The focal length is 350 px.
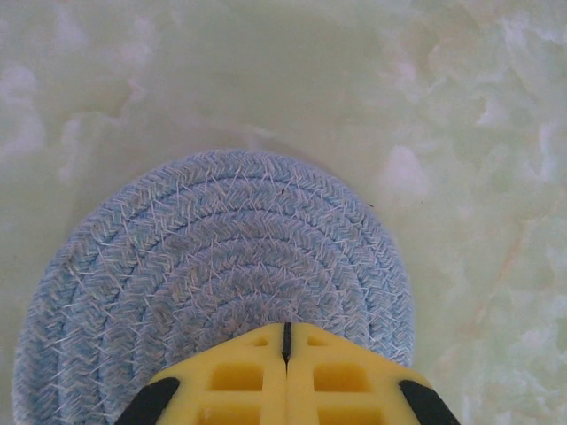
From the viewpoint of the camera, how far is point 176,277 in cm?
8.9

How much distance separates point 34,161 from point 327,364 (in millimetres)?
86

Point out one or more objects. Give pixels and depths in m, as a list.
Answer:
- blue coaster (213,266): 0.092 m

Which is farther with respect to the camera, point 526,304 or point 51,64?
point 526,304

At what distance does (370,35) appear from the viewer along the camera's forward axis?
0.397 ft

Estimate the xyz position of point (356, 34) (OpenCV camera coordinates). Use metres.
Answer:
(0.025, -0.062, 0.119)

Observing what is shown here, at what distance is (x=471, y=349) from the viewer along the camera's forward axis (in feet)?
0.40

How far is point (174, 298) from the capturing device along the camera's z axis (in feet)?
0.29

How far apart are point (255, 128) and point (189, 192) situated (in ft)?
0.10

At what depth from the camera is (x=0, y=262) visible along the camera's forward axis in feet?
0.27

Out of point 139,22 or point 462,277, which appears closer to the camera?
point 139,22

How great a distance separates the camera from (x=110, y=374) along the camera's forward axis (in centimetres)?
8.4

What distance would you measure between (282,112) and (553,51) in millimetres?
129

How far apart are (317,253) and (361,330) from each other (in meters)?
0.03

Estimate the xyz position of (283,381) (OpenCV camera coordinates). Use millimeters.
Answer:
(0, 31, 63)

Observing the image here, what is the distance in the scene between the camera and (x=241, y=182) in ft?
0.31

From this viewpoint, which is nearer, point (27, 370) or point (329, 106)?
point (27, 370)

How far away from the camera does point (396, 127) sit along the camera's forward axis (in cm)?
12.1
